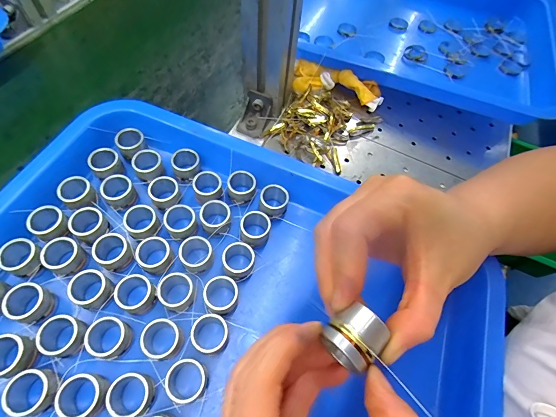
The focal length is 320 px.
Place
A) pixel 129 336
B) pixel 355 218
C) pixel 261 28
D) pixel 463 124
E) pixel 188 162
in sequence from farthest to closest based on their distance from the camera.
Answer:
pixel 463 124 → pixel 188 162 → pixel 261 28 → pixel 129 336 → pixel 355 218

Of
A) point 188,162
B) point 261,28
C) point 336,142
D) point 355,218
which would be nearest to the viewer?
point 355,218

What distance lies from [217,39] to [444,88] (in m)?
0.288

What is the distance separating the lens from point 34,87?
0.351 m

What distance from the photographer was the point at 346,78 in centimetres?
37.2

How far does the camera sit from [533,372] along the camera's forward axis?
207 millimetres

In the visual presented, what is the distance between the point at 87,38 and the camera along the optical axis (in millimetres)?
412

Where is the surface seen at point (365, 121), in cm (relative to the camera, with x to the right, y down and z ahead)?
(9.9, -9.9, 36.5)

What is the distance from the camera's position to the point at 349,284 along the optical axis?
0.153 m

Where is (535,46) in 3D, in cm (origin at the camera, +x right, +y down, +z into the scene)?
(35.2, -22.2, 44.0)

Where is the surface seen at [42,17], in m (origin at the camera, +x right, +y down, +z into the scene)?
(-0.302, -0.245, 0.405)

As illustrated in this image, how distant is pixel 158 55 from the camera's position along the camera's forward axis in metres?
0.405

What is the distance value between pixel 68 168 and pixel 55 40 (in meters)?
0.253

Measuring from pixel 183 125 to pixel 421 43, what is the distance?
1.122 feet

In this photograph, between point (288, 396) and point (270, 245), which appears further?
point (270, 245)

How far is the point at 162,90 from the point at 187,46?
0.087 meters

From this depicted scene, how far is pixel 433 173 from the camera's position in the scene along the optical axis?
0.342 metres

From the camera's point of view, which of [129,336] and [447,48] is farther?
[447,48]

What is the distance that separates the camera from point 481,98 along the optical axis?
34.1cm

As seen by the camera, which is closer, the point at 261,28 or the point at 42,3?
the point at 261,28

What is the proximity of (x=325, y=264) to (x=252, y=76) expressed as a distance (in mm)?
226

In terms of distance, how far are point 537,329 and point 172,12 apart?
0.540 metres

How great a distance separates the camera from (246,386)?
126mm
